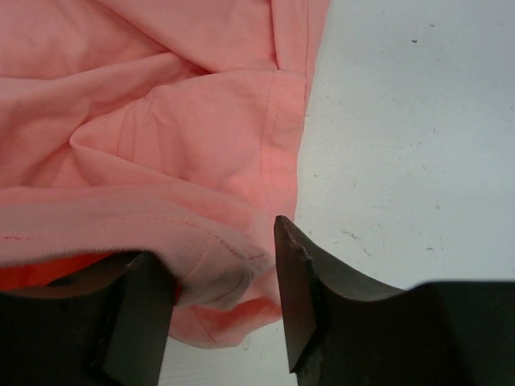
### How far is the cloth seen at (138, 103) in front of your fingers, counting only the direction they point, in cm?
The approach-axis offset between the TCP and the cloth seen at (138, 103) is 8.0 cm.

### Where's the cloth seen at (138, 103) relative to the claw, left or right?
Horizontally, the cloth seen at (138, 103) is offset from the gripper to the left.

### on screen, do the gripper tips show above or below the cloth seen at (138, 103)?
The gripper tips appear below the cloth seen at (138, 103) in the image.

